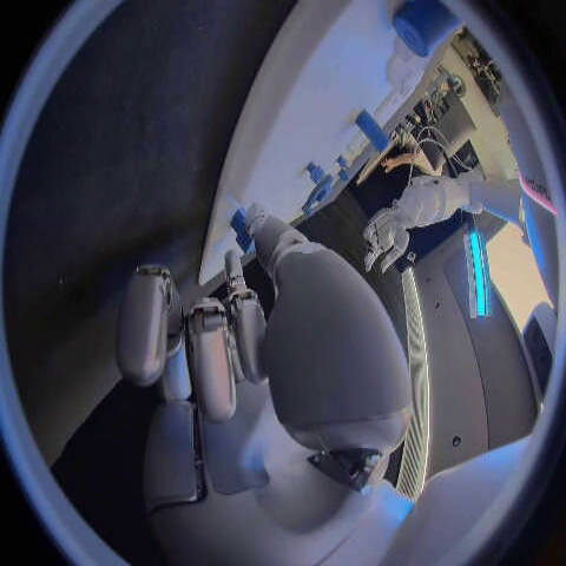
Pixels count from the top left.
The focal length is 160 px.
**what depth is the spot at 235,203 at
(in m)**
0.099

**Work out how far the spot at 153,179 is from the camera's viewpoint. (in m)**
0.046

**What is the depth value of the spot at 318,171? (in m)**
0.119

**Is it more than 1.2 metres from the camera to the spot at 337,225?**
yep

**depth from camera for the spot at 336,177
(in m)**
0.341

